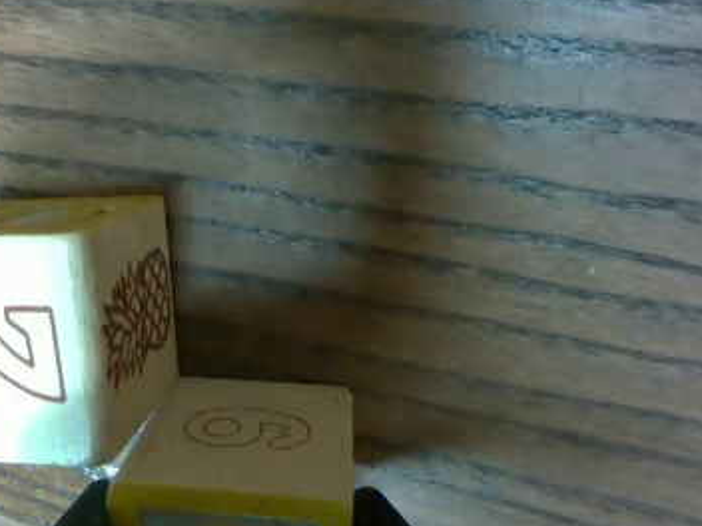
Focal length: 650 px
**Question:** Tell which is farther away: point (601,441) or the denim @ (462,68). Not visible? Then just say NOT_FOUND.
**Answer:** NOT_FOUND

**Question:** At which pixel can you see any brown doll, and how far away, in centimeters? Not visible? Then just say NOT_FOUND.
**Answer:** NOT_FOUND

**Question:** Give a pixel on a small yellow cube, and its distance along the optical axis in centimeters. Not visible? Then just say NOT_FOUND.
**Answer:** (228,495), 7 centimeters

